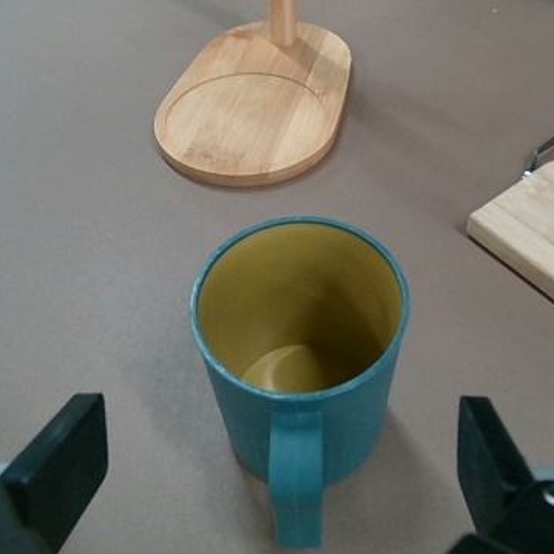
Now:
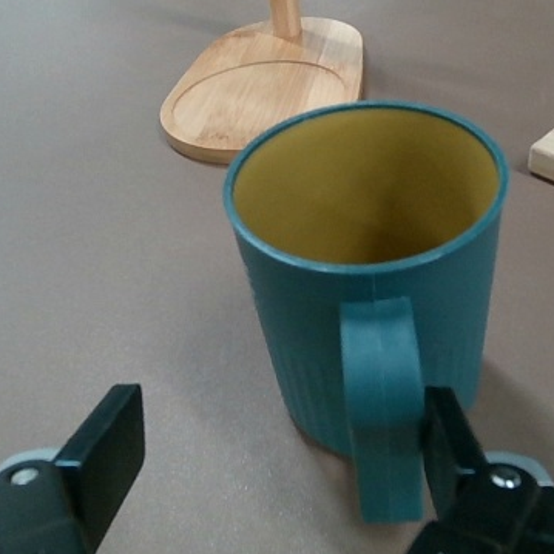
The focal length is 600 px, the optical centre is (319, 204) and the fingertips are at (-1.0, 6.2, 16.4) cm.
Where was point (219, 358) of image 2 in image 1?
[179, 378]
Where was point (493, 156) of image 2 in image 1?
[400, 289]
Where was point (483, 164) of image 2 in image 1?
[393, 292]
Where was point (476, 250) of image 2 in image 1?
[375, 380]
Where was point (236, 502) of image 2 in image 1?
[179, 504]
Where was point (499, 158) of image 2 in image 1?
[405, 291]
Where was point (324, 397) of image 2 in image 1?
[251, 448]
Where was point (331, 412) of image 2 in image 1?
[261, 458]
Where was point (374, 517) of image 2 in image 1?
[286, 545]
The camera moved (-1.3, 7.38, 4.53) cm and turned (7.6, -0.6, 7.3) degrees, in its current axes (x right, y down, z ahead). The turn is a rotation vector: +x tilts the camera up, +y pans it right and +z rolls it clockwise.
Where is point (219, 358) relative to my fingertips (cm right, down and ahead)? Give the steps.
Match in image 1: (179, 378)
Lens distortion: small
Without the rotation = (179, 378) rotated by (-7.6, 0.6, -7.3) degrees = (208, 485)
Disparity in y = 485 - 358 = 127 px
Pixels from centre = 485 - 204 = 281 px
Depth = (focal length * move down - pixels from centre * move ahead) / disparity = (600 * 7.38 - 281 * 4.53) / 127 = (4428 - 1272.93) / 127 = 3155.07 / 127 = 24.8 cm
Right of the camera = (x - centre x) * depth / focal length = (219 - 319) * 24.8 / 600 = -4.1 cm
Down from the camera = (y - centre y) * depth / focal length = (358 - 204) * 24.8 / 600 = 6.4 cm
Offset = (right, down, depth) - fingertips = (-4.1, 6.4, 24.8) - (-1.0, 6.2, 16.4) = (-3.1, 0.2, 8.4) cm
Would closing now pinch that exact spot? no
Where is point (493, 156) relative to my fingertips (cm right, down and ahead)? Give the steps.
Match in image 1: (400, 289)
Lens distortion: small
Without the rotation = (400, 289) rotated by (-7.6, 0.6, -7.3) degrees = (424, 360)
Disparity in y = 360 - 156 = 204 px
Pixels from centre = 360 - 204 = 156 px
Depth = (focal length * move down - pixels from centre * move ahead) / disparity = (600 * 7.38 - 156 * 4.53) / 204 = (4428 - 706.68) / 204 = 3721.32 / 204 = 18.2 cm
Right of the camera = (x - centre x) * depth / focal length = (493 - 319) * 18.2 / 600 = 5.3 cm
Down from the camera = (y - centre y) * depth / focal length = (156 - 204) * 18.2 / 600 = -1.5 cm
Offset = (right, down, depth) - fingertips = (5.3, -1.5, 18.2) - (-1.0, 6.2, 16.4) = (6.3, -7.7, 1.8) cm
Would closing now pinch that exact spot? no
